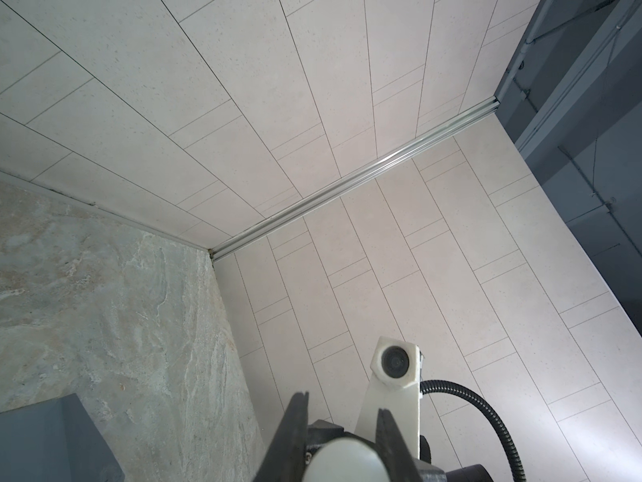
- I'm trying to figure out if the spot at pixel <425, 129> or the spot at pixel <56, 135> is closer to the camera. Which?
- the spot at pixel <56, 135>
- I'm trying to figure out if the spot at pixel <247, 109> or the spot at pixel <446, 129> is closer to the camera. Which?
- the spot at pixel <247, 109>
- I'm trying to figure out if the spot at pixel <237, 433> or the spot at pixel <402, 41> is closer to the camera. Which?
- the spot at pixel <402, 41>
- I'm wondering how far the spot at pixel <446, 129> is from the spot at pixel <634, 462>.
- 86.1 cm
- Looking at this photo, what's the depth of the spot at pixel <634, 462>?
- 53.8 cm
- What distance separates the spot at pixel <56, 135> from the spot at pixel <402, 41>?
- 58.0 cm
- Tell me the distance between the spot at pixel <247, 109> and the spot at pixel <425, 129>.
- 51.9 cm
